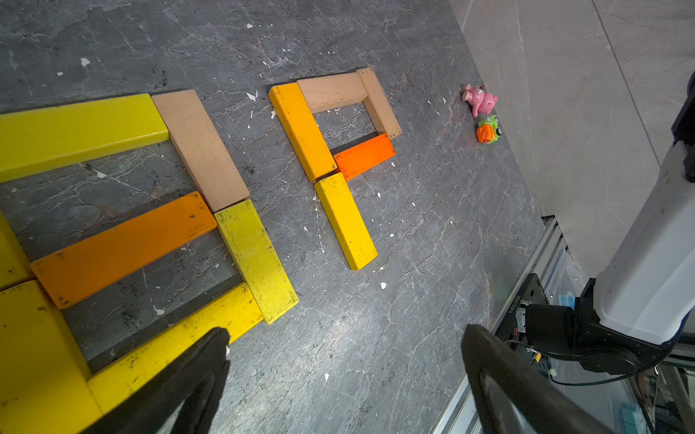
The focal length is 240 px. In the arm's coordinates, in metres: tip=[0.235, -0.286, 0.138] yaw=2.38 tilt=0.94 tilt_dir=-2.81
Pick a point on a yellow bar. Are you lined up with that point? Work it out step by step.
Yellow bar: pixel (63, 134)
Going straight down, the gripper lands at: (269, 322)
Offset right in the image ~ -0.134 m
Offset up in the image ~ 0.103 m
Image right, in the arm's axes = (cos(yaw), sin(yaw)) = (cos(2.38), sin(2.38)) = (-0.724, 0.690)
Image up, in the arm's axes = (-sin(yaw), cos(yaw)) = (-0.690, -0.724)
Move = offset right * image right + offset up * image up = -0.134 * (-0.724, 0.690) + 0.103 * (-0.690, -0.724) = (0.026, -0.167) m
New position = tip + move = (0.235, -0.286) + (0.026, -0.167) = (0.261, -0.453) m
Length of the move = sqrt(0.026**2 + (-0.167)**2) = 0.169 m
Lined up (within 0.02 m)? 0.169 >= 0.02, so no
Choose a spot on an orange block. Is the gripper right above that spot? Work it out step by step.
Orange block: pixel (76, 272)
Going straight down, the gripper lands at: (269, 322)
Offset right in the image ~ -0.111 m
Offset up in the image ~ 0.030 m
Image right, in the arm's axes = (cos(yaw), sin(yaw)) = (cos(2.38), sin(2.38)) = (-0.724, 0.690)
Image up, in the arm's axes = (-sin(yaw), cos(yaw)) = (-0.690, -0.724)
Move = offset right * image right + offset up * image up = -0.111 * (-0.724, 0.690) + 0.030 * (-0.690, -0.724) = (0.060, -0.098) m
New position = tip + move = (0.235, -0.286) + (0.060, -0.098) = (0.295, -0.384) m
Length of the move = sqrt(0.060**2 + (-0.098)**2) = 0.115 m
Lined up (within 0.02 m)? 0.115 >= 0.02, so no
